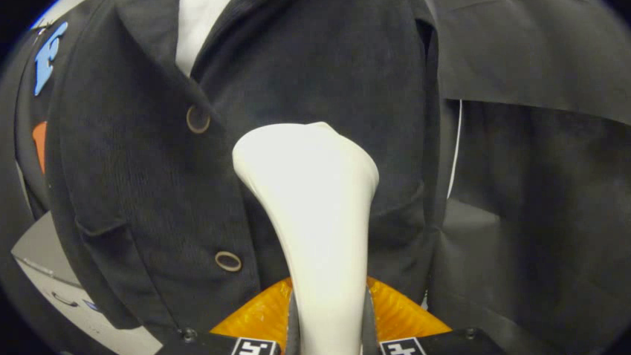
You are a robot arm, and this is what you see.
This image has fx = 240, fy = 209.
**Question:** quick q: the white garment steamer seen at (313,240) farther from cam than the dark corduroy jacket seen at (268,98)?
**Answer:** No.

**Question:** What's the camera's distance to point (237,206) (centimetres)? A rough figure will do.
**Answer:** 16

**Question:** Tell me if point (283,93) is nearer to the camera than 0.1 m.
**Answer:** No.

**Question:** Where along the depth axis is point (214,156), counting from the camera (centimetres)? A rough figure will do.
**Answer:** 16

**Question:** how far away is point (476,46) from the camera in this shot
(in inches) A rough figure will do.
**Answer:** 18

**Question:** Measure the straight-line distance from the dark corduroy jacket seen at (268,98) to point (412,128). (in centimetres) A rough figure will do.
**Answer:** 12

